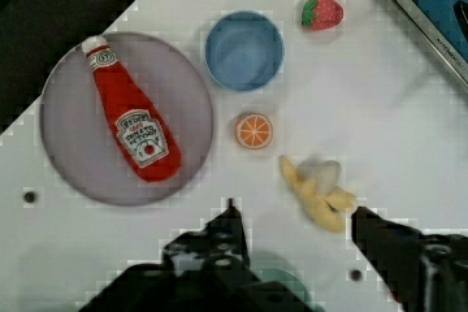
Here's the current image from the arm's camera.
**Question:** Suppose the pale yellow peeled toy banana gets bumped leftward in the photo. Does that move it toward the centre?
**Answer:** yes

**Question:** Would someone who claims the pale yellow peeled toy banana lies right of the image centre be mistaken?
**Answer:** no

